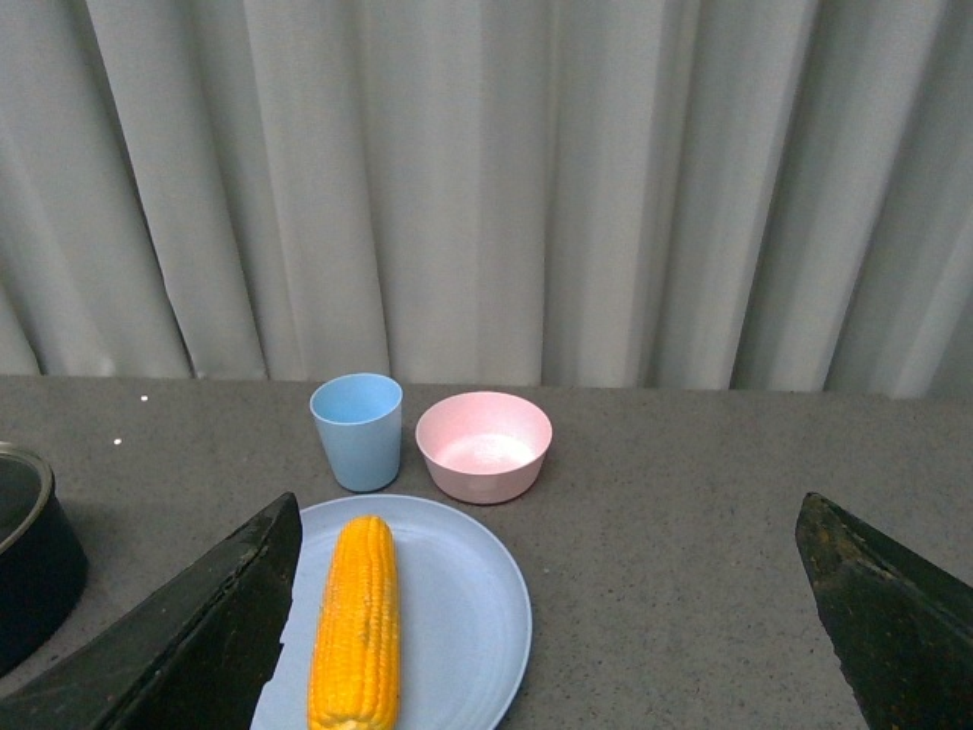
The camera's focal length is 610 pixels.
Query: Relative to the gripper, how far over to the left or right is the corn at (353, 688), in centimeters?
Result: left: 7.9
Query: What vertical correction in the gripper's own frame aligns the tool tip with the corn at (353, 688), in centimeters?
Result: down: 23.4
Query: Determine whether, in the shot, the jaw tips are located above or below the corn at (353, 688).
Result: above
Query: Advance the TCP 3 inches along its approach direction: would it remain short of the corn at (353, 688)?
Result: yes
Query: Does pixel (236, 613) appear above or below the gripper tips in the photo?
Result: below
